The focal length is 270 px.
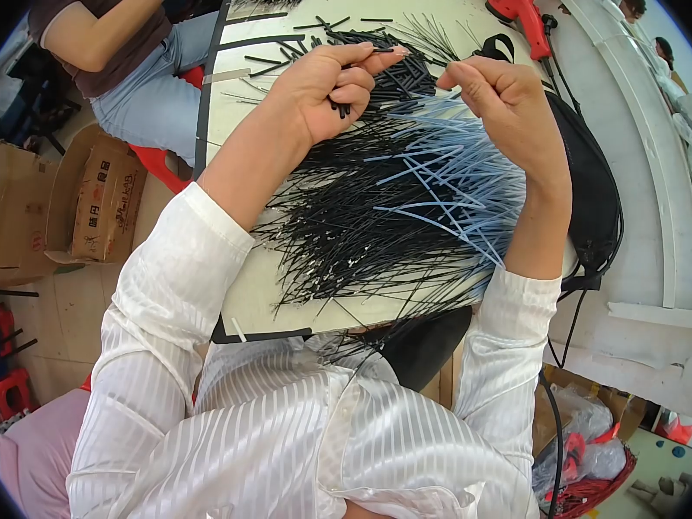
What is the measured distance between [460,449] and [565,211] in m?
0.21

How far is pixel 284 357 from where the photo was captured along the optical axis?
331 millimetres

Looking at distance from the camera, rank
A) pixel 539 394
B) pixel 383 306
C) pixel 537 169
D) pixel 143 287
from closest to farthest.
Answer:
pixel 537 169, pixel 143 287, pixel 383 306, pixel 539 394

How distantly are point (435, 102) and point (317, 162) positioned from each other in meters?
0.17

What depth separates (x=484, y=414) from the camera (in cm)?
20.5

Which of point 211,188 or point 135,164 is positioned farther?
point 135,164

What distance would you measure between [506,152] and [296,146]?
6.16 inches

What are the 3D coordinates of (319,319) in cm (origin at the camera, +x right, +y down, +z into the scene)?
(-2.5, 5.7, 24.5)

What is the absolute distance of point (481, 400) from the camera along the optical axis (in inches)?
8.66

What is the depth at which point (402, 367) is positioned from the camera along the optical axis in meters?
0.48

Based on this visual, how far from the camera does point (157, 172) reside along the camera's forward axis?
613mm

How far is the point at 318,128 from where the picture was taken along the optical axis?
0.18 metres

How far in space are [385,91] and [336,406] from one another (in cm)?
32.0

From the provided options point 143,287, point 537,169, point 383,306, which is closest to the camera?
point 537,169

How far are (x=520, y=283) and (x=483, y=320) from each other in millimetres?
77

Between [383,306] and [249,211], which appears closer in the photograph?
[249,211]

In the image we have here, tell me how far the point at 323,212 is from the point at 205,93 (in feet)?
0.69

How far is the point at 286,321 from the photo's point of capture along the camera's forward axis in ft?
0.78

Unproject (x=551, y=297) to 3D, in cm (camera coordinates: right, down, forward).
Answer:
(19.8, 3.5, 19.8)

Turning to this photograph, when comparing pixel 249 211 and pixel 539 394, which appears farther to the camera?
pixel 539 394

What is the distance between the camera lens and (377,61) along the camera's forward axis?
0.19 meters

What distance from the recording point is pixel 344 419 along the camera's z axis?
198mm

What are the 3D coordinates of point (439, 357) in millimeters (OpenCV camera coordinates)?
(191, 200, 496)
